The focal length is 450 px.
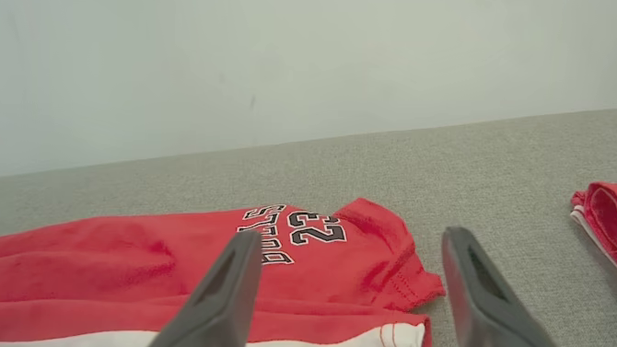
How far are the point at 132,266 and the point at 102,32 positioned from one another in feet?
1.48

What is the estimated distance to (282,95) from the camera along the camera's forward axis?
24.67 inches

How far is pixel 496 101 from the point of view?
0.60m

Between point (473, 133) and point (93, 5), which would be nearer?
point (473, 133)

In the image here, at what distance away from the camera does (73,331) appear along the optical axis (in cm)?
20.3

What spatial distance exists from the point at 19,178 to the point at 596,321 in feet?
1.70

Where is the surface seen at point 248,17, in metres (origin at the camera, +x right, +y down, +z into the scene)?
(-0.070, -0.189, 0.590)

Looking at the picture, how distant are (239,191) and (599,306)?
267 mm

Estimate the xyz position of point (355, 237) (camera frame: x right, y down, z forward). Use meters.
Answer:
(0.028, 0.037, 0.262)

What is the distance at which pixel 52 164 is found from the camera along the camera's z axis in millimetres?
700

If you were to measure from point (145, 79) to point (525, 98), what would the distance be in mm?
503

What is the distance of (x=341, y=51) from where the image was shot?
595 millimetres

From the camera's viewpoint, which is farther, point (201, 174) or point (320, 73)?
point (320, 73)

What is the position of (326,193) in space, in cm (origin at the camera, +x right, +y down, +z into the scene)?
(1.4, 1.5, 34.6)

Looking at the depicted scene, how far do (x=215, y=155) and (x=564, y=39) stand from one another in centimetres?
45.4

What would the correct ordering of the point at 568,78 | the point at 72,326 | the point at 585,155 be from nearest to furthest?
the point at 72,326 < the point at 585,155 < the point at 568,78

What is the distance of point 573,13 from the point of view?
54.6 cm

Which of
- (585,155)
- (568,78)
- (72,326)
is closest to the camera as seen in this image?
(72,326)

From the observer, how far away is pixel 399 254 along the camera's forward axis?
228 mm

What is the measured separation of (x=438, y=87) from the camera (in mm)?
600

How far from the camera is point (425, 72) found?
1.948 feet

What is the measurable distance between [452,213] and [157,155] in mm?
495

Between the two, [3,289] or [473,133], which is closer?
[3,289]
